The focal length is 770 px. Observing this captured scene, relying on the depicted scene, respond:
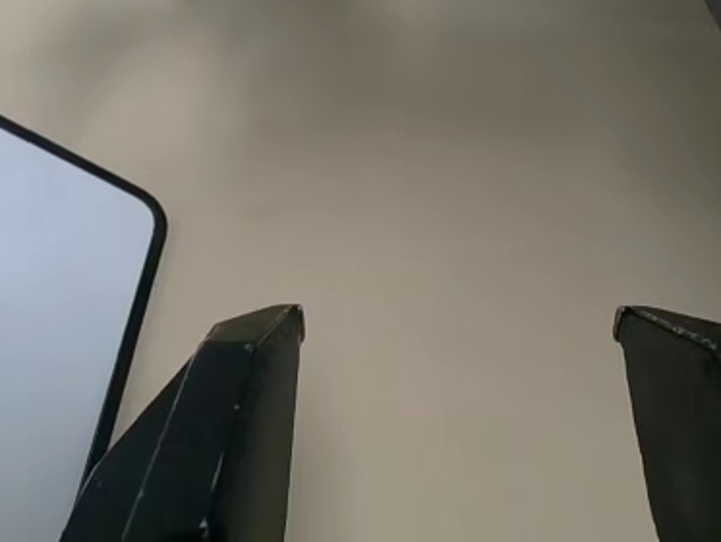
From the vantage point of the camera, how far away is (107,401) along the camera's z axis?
8.57 inches

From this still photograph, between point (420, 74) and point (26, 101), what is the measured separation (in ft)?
0.54

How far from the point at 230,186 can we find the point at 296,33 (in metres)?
0.10

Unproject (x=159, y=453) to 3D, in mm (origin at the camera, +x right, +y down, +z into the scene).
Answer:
(-17, 16, 67)

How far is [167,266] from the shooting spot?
261 mm

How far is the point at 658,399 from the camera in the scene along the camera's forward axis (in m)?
0.09

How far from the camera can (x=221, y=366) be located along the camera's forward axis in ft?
0.24

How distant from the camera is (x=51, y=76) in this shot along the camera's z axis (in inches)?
12.86

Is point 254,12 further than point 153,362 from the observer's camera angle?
Yes

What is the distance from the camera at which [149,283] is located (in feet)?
0.83

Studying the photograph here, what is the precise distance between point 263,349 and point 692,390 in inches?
1.77

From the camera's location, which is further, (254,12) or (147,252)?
(254,12)

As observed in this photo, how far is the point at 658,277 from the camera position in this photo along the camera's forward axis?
254 mm

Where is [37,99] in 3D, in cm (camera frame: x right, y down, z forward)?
(-13.3, -7.1, 31.9)

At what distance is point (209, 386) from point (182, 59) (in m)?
0.28

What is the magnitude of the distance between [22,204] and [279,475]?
187 mm

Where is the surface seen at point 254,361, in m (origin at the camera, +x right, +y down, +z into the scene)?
(-0.010, 0.009, 0.076)

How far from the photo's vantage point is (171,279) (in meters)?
0.26

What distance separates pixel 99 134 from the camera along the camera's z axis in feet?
1.00

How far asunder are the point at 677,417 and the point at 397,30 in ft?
0.95
